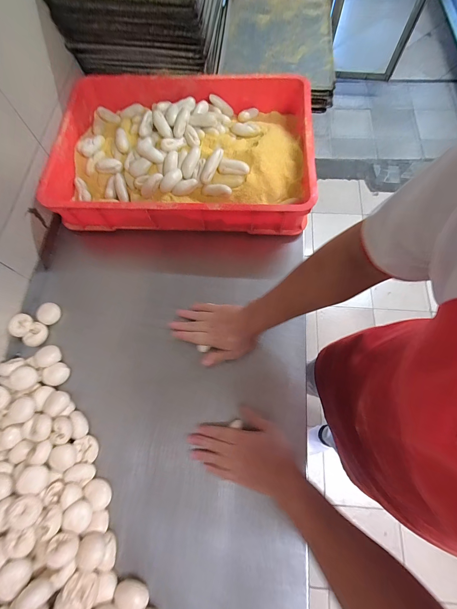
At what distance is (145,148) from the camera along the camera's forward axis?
0.639 metres

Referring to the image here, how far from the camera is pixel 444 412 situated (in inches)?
7.05

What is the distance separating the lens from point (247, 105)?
2.589 ft

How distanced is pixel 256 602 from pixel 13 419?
532mm

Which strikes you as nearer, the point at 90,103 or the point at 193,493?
the point at 193,493

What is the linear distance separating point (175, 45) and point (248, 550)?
1.086 meters

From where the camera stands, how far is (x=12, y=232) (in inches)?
23.40

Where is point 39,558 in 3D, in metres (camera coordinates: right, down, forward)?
(-0.311, 0.417, 0.451)

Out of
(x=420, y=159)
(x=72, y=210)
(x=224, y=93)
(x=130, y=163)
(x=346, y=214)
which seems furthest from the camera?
(x=420, y=159)

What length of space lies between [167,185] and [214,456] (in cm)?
58.1

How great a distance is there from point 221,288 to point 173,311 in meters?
0.116

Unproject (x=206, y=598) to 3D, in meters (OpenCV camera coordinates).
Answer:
(-0.037, 0.485, 0.453)

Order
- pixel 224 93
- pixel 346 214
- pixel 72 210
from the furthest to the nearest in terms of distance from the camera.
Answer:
pixel 346 214 → pixel 224 93 → pixel 72 210

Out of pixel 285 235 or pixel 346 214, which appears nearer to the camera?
pixel 285 235

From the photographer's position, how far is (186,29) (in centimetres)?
62.8

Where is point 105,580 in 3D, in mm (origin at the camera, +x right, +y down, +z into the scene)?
(-197, 444, 442)

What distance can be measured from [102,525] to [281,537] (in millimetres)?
308

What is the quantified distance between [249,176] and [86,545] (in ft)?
2.529

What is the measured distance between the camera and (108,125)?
31.41 inches

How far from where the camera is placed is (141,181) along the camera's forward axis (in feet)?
2.162

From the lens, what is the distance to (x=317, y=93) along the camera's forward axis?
0.761 meters

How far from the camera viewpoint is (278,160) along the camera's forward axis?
0.657 m

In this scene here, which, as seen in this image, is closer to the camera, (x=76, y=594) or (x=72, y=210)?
(x=76, y=594)
